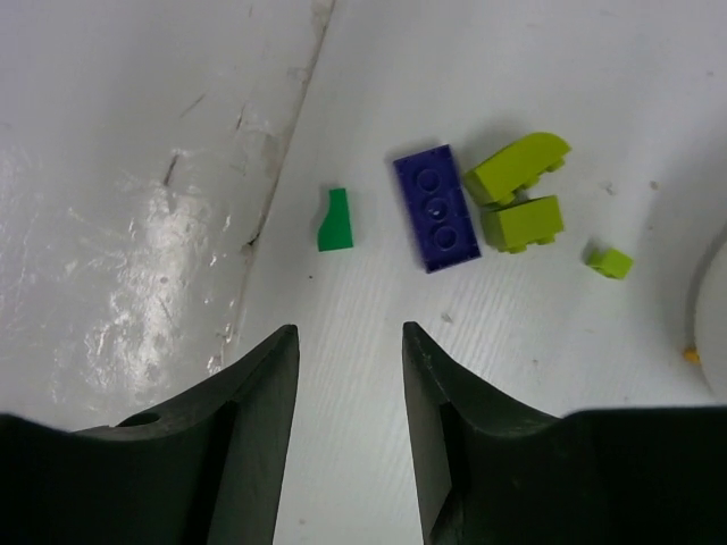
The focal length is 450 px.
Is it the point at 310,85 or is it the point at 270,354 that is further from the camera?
the point at 310,85

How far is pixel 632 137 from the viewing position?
256 millimetres

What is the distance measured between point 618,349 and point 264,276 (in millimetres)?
214

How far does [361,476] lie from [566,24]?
28.4cm

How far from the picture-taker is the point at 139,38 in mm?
232

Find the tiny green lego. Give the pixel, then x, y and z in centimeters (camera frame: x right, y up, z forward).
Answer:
(334, 221), at (-1.7, 2.9, 23.9)

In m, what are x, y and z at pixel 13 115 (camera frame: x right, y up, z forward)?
(-0.184, 0.084, 0.231)

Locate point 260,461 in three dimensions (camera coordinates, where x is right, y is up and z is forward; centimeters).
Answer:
(-2.2, -3.9, 9.4)

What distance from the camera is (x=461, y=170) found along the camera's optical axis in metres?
0.252

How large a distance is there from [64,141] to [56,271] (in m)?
0.070

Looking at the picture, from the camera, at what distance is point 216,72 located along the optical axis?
0.237m

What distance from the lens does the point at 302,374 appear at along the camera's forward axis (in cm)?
25.8

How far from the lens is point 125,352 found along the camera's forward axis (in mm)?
247

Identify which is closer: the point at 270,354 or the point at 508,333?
the point at 270,354

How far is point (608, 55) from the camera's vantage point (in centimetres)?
25.1

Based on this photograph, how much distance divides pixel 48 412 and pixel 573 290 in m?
0.306

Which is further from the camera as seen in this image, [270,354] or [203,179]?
[203,179]

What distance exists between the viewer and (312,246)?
0.251m
